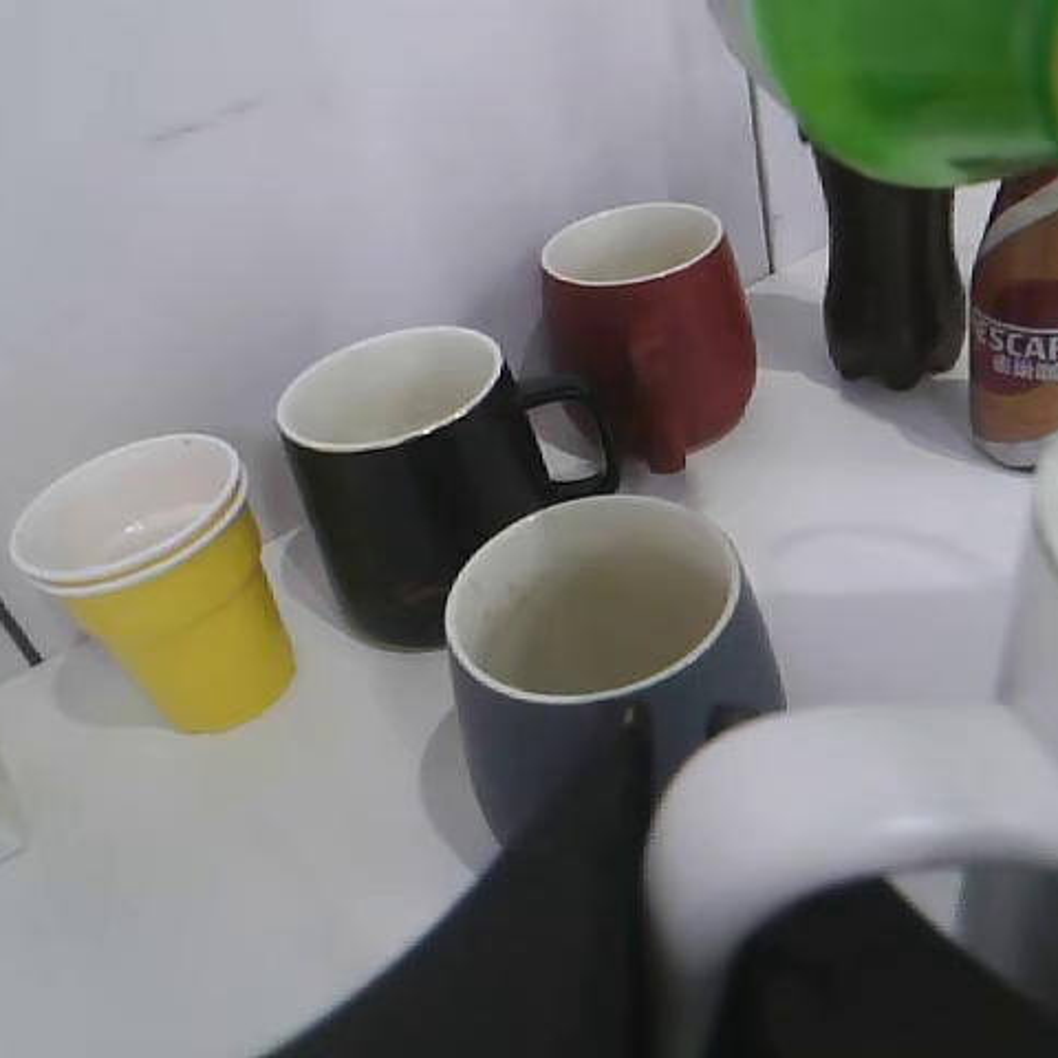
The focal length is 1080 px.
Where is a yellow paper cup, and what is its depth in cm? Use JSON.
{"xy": [164, 594], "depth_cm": 33.8}
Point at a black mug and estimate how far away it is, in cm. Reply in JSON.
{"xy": [408, 474], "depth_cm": 36.1}
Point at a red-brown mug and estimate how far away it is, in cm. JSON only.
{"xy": [653, 309], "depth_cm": 43.1}
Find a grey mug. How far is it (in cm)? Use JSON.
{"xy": [607, 638], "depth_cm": 32.4}
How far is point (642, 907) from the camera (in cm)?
7.9
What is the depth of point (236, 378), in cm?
43.8
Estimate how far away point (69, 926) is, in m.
0.325
